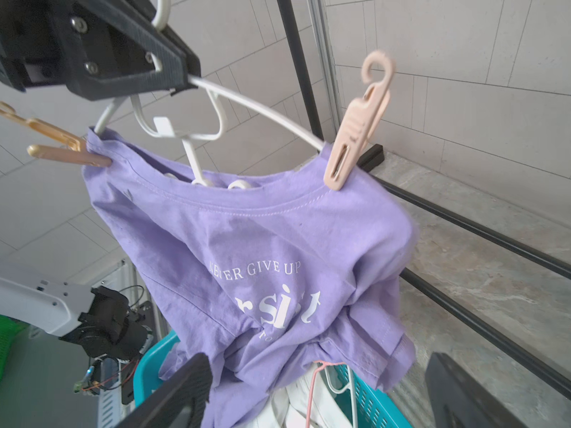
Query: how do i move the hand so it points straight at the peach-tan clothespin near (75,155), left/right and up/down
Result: Jog 21.4 centimetres left and 4.7 centimetres up.
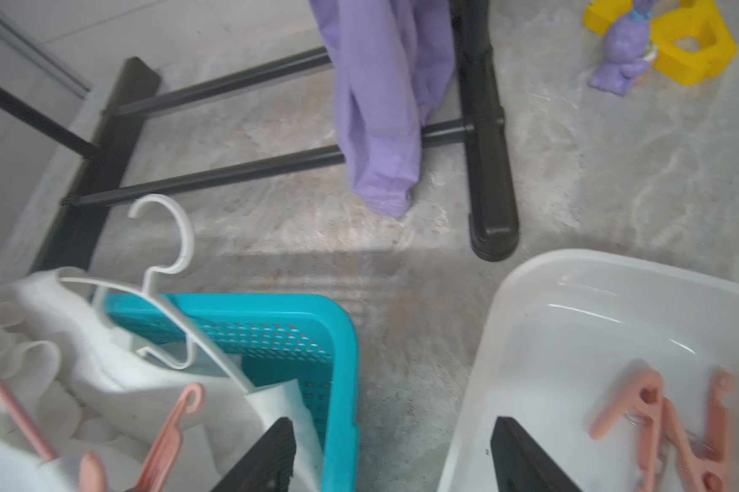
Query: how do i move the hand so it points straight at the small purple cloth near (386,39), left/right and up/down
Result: Jog 0.6 centimetres left and 12.7 centimetres up.
